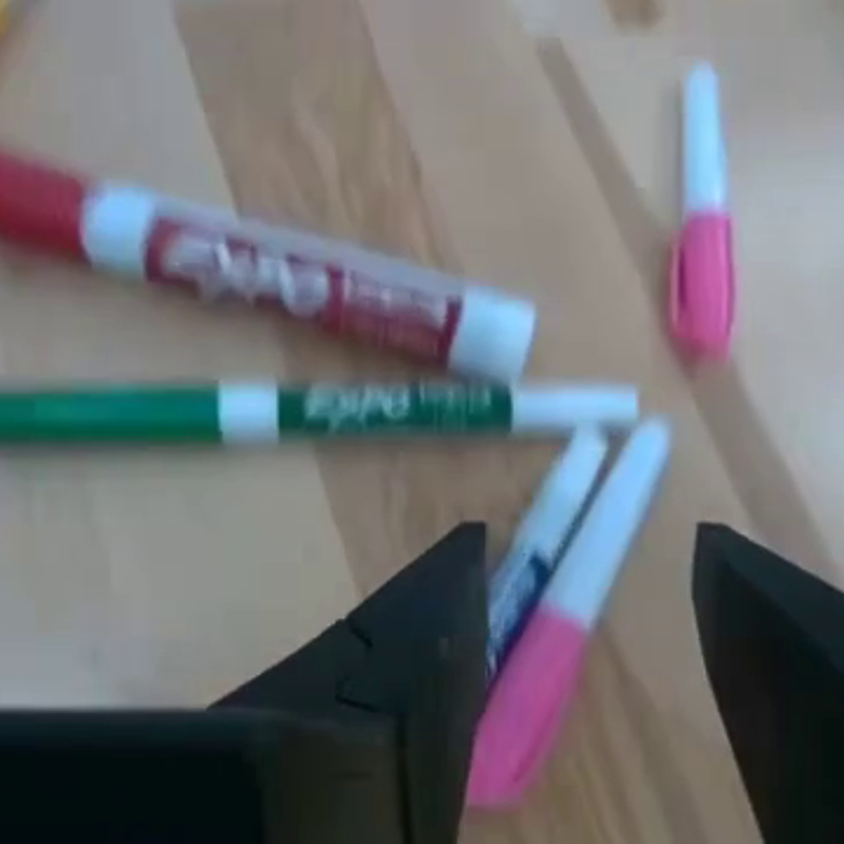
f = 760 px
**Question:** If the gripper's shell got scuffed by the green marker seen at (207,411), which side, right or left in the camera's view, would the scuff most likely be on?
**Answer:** left

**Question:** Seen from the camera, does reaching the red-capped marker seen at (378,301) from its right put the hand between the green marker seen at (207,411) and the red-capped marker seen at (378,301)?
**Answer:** no

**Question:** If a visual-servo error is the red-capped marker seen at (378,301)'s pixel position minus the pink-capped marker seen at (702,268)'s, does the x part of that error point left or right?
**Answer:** left

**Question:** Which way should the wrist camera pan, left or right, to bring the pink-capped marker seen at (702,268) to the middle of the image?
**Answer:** right

